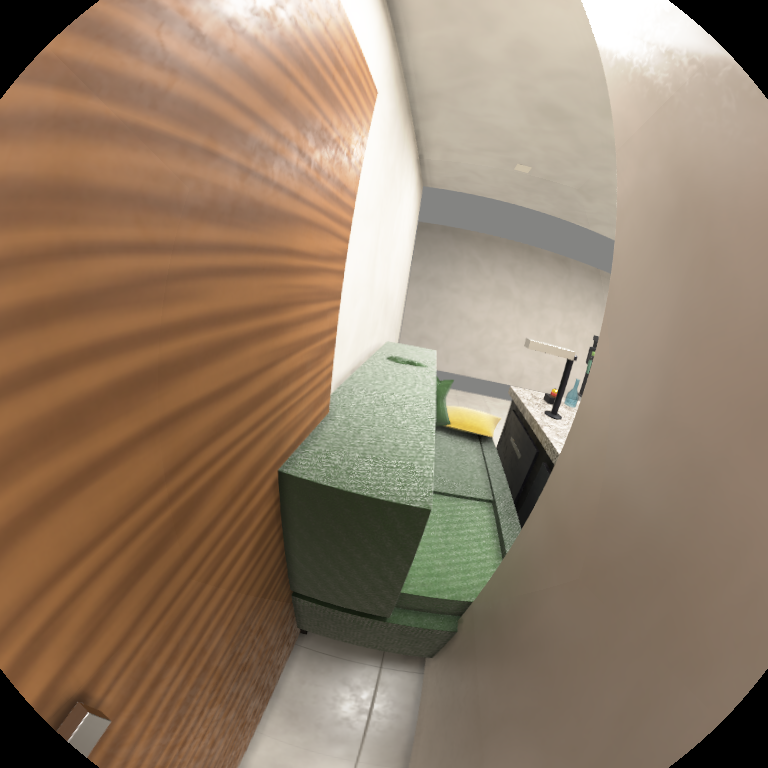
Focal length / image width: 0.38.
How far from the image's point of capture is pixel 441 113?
1.397 m

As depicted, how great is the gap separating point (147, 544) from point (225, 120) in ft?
1.694

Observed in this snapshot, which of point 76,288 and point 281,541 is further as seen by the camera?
point 281,541

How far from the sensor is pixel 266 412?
0.514 metres

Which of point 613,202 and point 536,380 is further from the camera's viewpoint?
point 536,380

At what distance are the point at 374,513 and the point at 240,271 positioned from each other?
0.534 meters

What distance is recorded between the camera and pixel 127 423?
0.206 m

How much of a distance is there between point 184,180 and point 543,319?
6.165 metres

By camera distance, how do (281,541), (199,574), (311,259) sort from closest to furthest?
(199,574), (311,259), (281,541)

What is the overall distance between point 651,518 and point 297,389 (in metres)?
0.697

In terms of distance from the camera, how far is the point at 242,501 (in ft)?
1.507

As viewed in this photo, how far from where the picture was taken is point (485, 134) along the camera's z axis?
60.99 inches

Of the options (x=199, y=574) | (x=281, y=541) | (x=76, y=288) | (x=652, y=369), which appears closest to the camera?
(x=76, y=288)

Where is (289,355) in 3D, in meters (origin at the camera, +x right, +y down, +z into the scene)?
(-0.194, -0.058, 0.567)

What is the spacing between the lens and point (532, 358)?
5.448 meters

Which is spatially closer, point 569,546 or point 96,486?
point 96,486

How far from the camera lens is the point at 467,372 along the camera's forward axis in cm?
579.4

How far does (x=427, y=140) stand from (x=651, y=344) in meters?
2.586

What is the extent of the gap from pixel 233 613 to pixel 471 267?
19.212 ft

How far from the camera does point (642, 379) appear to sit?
0.994 feet

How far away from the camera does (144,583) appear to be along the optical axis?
0.207 meters

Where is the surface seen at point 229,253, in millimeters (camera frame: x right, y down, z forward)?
(-202, -171, 313)

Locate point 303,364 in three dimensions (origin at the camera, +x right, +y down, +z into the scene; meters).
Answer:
(-0.186, -0.045, 0.648)
